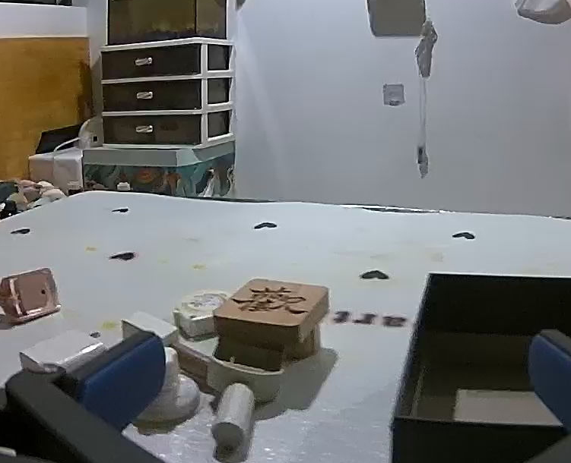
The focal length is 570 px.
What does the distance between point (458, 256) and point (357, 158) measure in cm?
93.4

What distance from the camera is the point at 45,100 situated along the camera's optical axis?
155.9cm

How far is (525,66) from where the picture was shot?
126.3 centimetres

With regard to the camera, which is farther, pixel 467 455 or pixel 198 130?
pixel 198 130

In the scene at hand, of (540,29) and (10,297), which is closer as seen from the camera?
(10,297)

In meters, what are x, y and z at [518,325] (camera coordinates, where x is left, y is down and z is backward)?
(-0.151, 0.064, -0.347)

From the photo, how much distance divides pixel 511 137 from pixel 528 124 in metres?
0.055

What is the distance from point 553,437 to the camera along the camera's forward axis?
0.632 ft

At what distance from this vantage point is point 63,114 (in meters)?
1.640

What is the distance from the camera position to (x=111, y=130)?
1501 mm

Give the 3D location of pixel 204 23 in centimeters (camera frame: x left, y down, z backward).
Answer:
(22.1, -53.5, -139.7)

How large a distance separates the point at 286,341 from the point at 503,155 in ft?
3.796

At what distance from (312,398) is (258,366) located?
1.57 inches

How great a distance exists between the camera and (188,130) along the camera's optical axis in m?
1.420

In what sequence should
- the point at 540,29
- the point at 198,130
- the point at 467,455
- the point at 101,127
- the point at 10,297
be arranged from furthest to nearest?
the point at 101,127
the point at 198,130
the point at 540,29
the point at 10,297
the point at 467,455

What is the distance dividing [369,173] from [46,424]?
1449mm

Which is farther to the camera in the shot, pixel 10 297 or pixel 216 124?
pixel 216 124

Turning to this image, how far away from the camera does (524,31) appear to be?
4.068 ft

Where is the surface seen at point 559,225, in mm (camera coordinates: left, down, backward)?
(-349, -5, -666)

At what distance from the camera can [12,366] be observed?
38.7 cm

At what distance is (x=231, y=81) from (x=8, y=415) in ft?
5.107

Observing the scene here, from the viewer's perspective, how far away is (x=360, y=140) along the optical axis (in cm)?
148.0

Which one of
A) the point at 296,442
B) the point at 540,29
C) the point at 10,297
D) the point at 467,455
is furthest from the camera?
the point at 540,29
